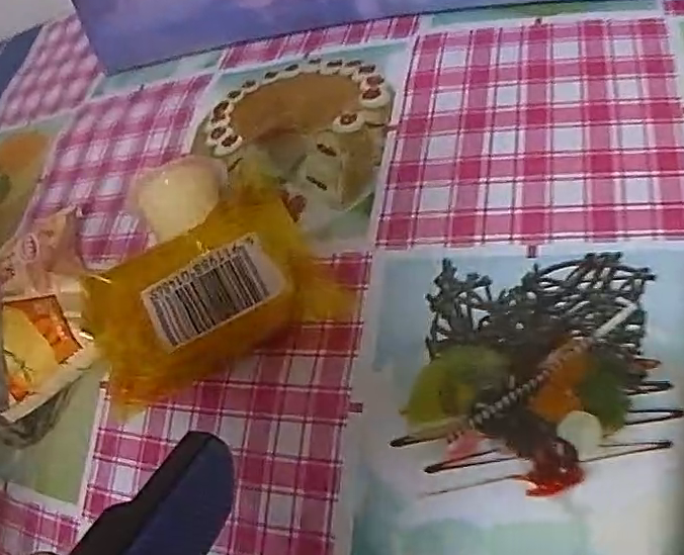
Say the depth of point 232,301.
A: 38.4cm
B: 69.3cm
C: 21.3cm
C
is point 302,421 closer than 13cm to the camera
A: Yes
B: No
B
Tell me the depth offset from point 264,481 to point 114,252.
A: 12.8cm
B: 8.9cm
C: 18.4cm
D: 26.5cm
B
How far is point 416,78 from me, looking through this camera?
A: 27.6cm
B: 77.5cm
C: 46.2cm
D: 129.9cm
A
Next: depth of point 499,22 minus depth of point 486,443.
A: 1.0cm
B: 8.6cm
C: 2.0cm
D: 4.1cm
B
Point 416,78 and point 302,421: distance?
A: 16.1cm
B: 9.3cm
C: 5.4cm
A
